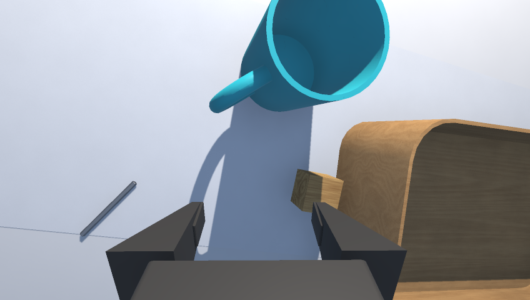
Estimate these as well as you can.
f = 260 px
Question: Would you say the driver bit at pixel [108, 209] is less than 8 in from the gripper's fingertips?
Answer: Yes.

Question: Homework: in the wrist camera image, how far above or below the gripper axis is the mug at pixel [310, 54], in inches? Use a full sentence.
Answer: The end-effector-frame vertical offset from the gripper line to the mug at pixel [310, 54] comes out to 3.4 in up.

Question: In its own camera frame, must the tool tip rise or drop to point straight at the spot at [154, 87]? Use a full sentence.
Answer: In the wrist camera frame, the gripper points at the spot at [154, 87] by going up.

Question: For the fingertips to meet the spot at [451, 125], what sideways, vertical and forward/back shift is required, in inches? Use a full sentence.
Answer: Along the gripper's own axes, the spot at [451, 125] is offset from the fingertips by 5.4 in right, 1.7 in up and 1.6 in forward.

